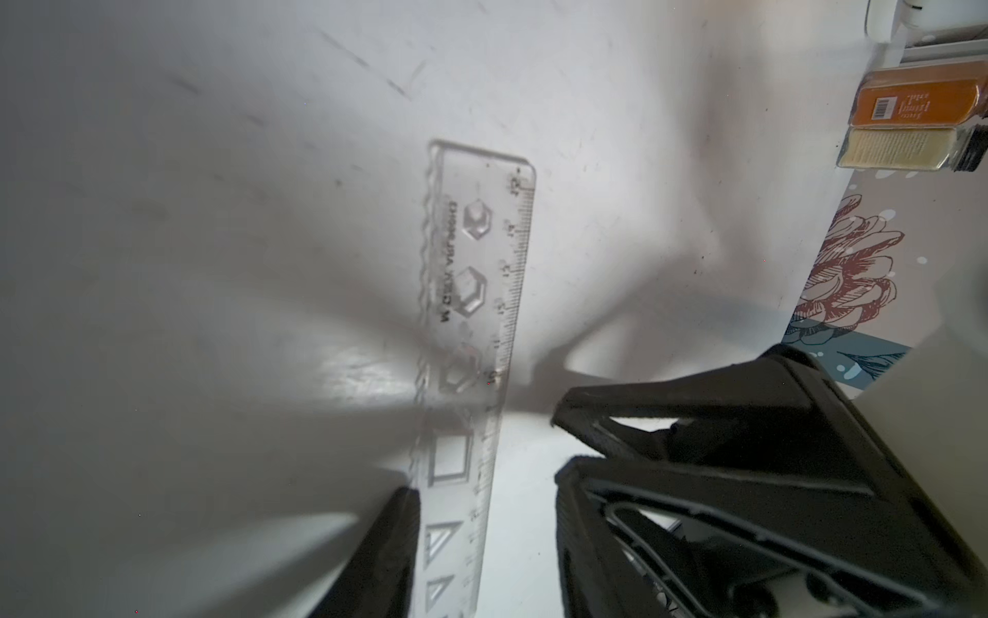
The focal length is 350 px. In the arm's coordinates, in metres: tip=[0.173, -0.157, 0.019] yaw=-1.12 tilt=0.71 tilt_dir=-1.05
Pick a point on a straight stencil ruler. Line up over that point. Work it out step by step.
Straight stencil ruler: at (481, 185)
Spot straight below the gripper: (456, 463)
Error right in the picture ≈ 0.010 m
Error up in the picture ≈ 0.076 m
Picture right, in the arm's axes = (cos(yaw), sin(yaw)) = (cos(-1.12), sin(-1.12)) = (0.436, -0.900)
Picture up, in the arm's axes = (-sin(yaw), cos(yaw)) = (0.900, 0.436)
Move = error right * picture right + error up * picture up = 0.010 * (0.436, -0.900) + 0.076 * (0.900, 0.436) = (0.073, 0.024) m
New position = tip + move = (0.173, -0.157) + (0.073, 0.024) = (0.246, -0.133) m
Length of the move = sqrt(0.073^2 + 0.024^2) = 0.077 m
Already lined up (within 0.02 m)? 0.077 >= 0.02, so no
